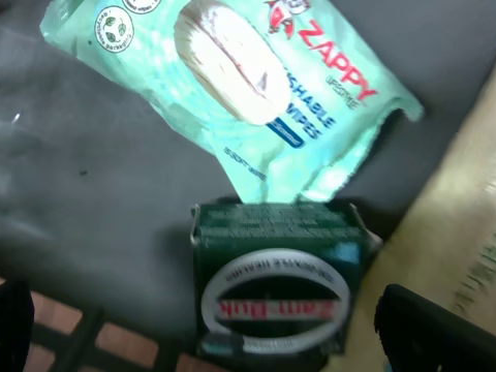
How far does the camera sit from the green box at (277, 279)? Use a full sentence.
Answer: The distance between the lens and the green box is 11.8 centimetres.
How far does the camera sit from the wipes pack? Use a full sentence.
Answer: The distance between the lens and the wipes pack is 11.2 centimetres.
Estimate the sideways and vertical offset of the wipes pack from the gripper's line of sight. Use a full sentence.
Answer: Relative to where the gripper currently aims, the wipes pack lies 0.7 centimetres right and 5.7 centimetres up.
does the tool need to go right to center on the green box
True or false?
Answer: True.
